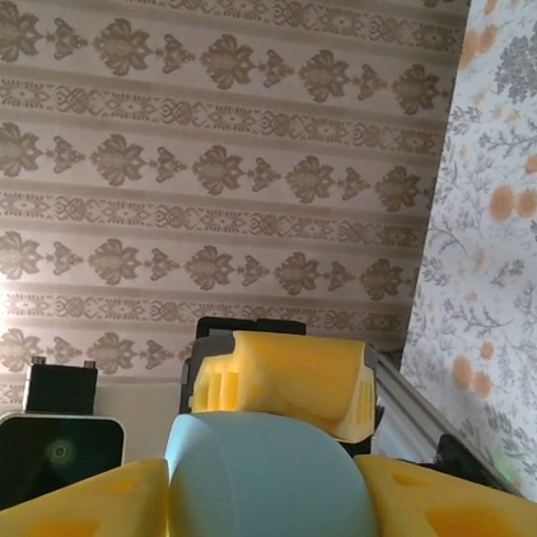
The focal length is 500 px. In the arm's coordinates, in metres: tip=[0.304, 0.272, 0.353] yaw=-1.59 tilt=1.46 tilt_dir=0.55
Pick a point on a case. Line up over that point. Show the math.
Case: at (266, 507)
Going straight down, the gripper lands: right of the image
Gap right in the image ≈ 0.021 m (measured in the arm's xy plane; from this camera angle, the point appears left of the landing spot)
Gap up in the image ≈ -0.008 m
Image right, in the arm's axes = (cos(yaw), sin(yaw)) = (cos(-1.59), sin(-1.59)) = (-0.019, -1.000)
Image up, in the arm's axes = (-sin(yaw), cos(yaw)) = (1.000, -0.019)
Move = gap right · image right + gap up · image up = 0.021 · (-0.019, -1.000) + (-0.008) · (1.000, -0.019) = (-0.008, -0.021) m
New position = tip + move = (0.304, 0.272) + (-0.008, -0.021) = (0.296, 0.251) m
Length of the move = √((-0.008)² + (-0.021)²) = 0.022 m
Lined up to begin with (within 0.02 m)? 0.022 ≥ 0.02, so no
